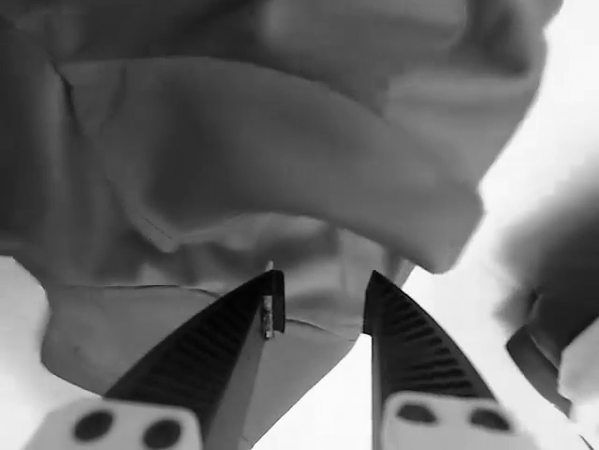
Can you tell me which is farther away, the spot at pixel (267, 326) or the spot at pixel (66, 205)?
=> spot at pixel (66, 205)
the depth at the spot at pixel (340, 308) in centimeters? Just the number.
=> 17.8
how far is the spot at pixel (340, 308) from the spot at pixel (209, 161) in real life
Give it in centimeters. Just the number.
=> 8.1
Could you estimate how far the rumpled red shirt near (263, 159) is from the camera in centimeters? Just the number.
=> 15.3
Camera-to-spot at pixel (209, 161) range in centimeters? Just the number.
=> 15.5
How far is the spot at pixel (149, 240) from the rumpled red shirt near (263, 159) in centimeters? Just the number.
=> 5.8
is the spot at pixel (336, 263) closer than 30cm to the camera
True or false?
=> True.
